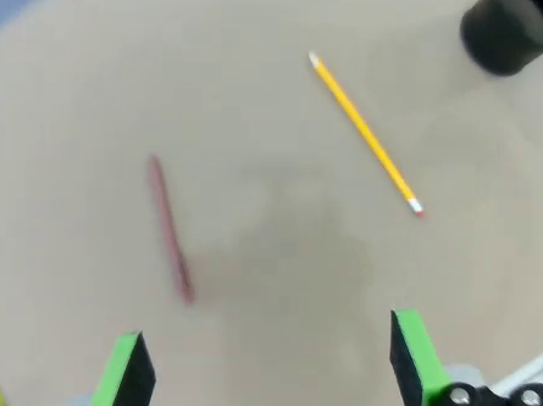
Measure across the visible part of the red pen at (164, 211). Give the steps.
Real span ≈ 14.5 cm
Edges: (150, 155), (188, 302)
Apparent span = √((188 - 150)² + (302 - 155)²) = 152 px
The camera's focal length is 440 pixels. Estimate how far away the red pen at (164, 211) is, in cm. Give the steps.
Depth = focal length · real span / apparent span = 440 · 14.5 / 152 = 42.0 cm
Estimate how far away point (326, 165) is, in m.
0.40
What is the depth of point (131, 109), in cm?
41.6
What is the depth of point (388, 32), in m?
0.40
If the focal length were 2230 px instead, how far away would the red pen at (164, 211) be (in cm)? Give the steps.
Depth = focal length · real span / apparent span = 2230 · 14.5 / 152 = 212.7 cm
